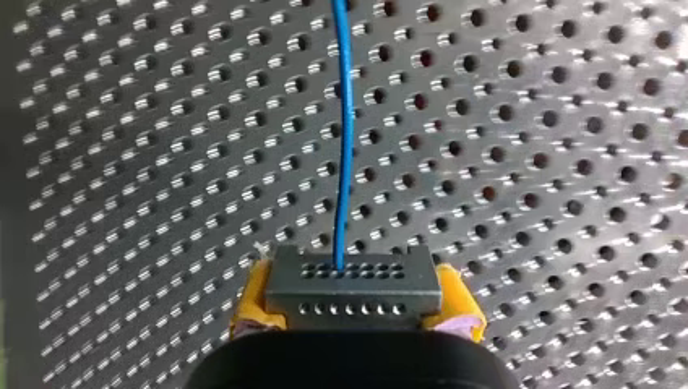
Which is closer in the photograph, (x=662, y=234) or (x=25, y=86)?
(x=662, y=234)

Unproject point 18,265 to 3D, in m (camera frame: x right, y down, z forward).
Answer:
(-0.202, 0.035, 0.302)

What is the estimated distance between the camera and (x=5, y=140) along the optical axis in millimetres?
279

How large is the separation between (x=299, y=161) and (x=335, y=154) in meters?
0.021

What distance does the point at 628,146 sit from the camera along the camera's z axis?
0.226m

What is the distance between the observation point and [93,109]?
0.266 metres

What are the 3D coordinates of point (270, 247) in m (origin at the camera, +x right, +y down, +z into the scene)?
(-0.042, 0.022, 0.271)

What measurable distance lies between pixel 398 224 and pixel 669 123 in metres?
0.132

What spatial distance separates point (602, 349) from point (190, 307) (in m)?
0.229

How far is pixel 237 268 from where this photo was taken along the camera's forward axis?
0.910ft

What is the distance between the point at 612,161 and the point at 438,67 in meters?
0.092

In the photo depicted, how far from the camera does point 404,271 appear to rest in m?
0.127

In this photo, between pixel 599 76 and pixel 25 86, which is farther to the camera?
pixel 25 86

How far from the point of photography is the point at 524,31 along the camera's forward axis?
0.221m

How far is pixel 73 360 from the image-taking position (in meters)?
0.317

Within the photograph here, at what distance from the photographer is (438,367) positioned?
0.081m

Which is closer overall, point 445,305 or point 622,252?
point 445,305

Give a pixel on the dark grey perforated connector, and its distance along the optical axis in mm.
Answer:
[349,284], 123 mm
